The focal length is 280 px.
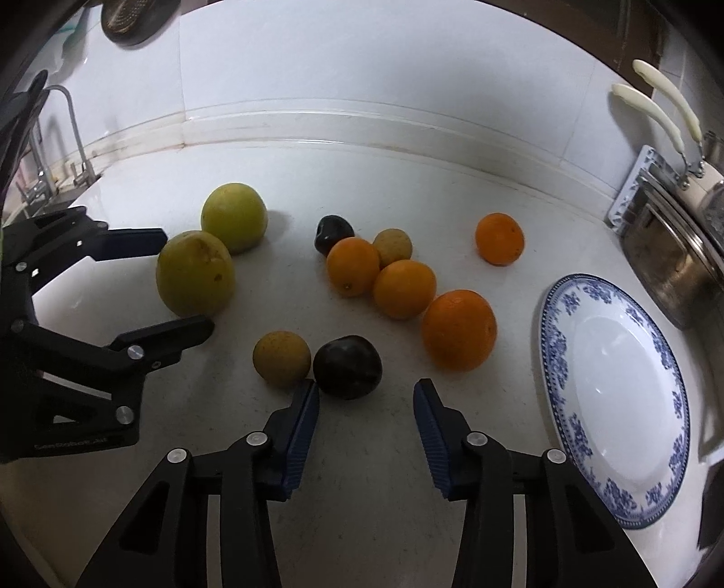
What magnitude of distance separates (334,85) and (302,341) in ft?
1.095

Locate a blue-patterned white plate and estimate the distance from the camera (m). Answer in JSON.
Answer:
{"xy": [556, 343], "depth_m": 0.144}

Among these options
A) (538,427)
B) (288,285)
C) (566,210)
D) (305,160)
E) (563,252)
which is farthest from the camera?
(566,210)

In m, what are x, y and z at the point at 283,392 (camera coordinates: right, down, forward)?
(-0.039, 0.038, 0.123)

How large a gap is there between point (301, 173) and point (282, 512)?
28.2 cm

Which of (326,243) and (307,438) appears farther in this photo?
(326,243)

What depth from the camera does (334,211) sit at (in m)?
0.215

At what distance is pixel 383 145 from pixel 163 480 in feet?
1.245

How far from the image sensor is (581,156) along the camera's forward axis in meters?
0.267

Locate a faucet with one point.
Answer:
[74, 135]

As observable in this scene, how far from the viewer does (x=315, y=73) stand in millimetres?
254

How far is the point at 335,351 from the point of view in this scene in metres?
0.114

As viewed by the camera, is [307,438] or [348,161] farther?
[348,161]

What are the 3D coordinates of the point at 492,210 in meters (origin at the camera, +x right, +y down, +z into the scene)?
(0.130, -0.103, 0.253)

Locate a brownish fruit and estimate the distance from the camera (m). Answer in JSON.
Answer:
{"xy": [281, 359], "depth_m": 0.113}

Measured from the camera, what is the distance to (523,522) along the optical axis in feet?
0.292

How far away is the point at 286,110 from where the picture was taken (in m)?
0.293

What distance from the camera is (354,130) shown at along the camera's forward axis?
0.304 m

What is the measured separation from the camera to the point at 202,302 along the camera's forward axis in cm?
12.2
